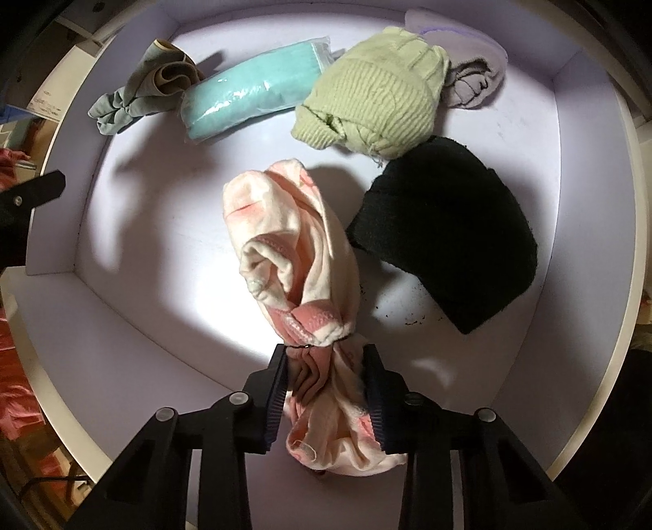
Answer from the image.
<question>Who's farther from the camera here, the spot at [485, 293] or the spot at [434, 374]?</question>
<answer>It's the spot at [434, 374].</answer>
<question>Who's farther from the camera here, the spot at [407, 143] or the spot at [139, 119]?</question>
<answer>It's the spot at [139, 119].</answer>
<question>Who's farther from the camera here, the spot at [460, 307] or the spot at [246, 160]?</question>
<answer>It's the spot at [246, 160].</answer>
